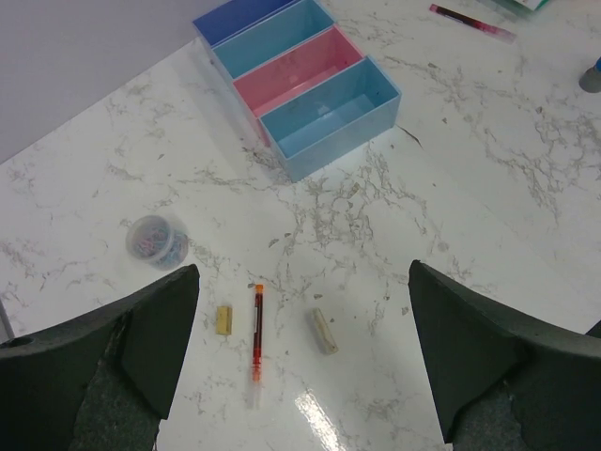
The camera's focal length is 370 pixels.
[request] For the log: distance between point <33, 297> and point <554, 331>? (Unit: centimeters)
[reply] about 60.0 cm
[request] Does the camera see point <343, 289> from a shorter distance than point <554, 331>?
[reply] nope
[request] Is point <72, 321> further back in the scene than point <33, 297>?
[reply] nope
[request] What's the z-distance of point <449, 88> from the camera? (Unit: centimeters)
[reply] about 53.3 cm
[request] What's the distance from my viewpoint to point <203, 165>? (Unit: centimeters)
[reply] about 53.8 cm
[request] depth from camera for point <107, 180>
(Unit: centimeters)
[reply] about 55.0 cm
